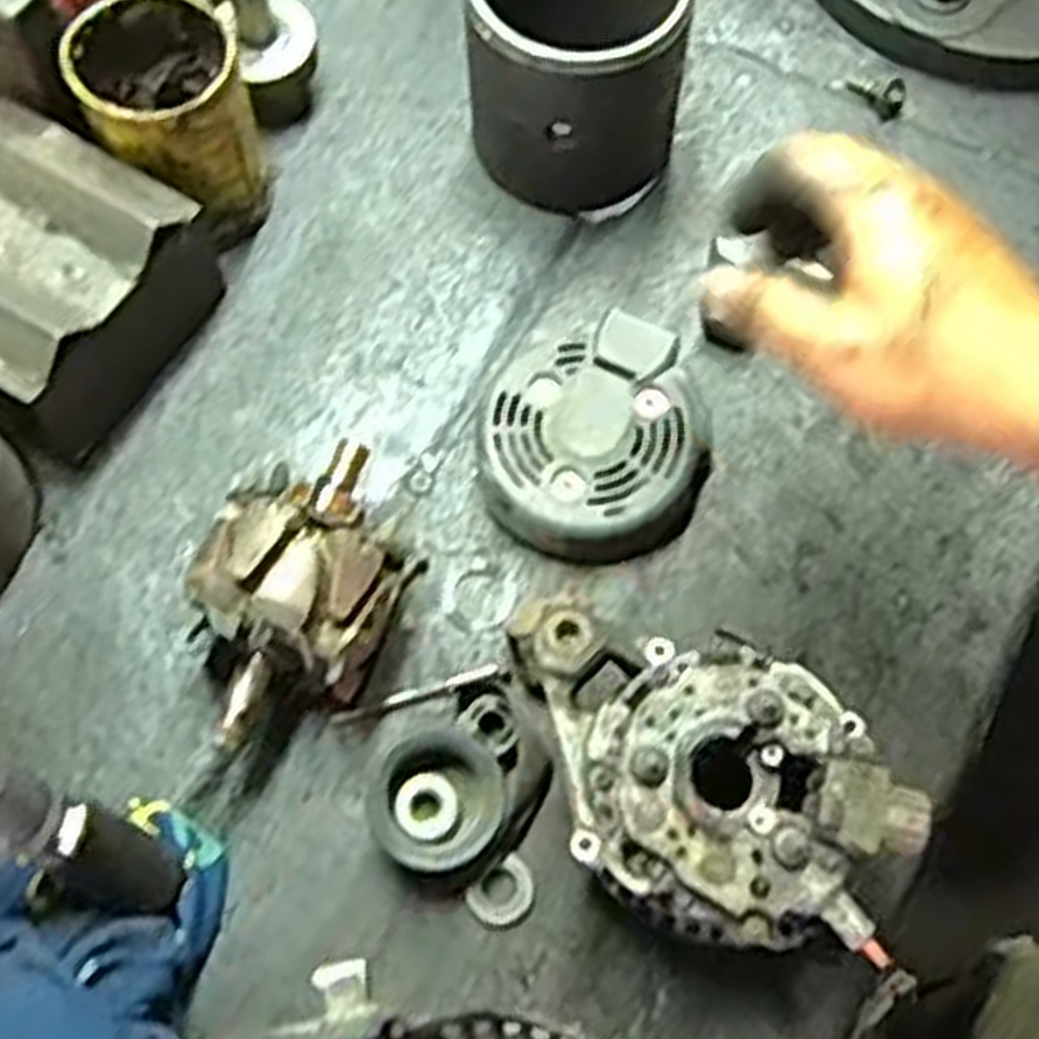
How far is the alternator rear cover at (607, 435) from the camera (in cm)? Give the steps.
Endpoints: (614, 307), (612, 564)
Actual size ~ 12.4 cm
Size in pixels = sqrt((614 - 612)**2 + (564 - 307)**2) = 257 px
Focal length ~ 1250 px
Distance from the camera = focal length * actual size / size in pixels = 1250 * 12.4 / 257 = 60.3 cm
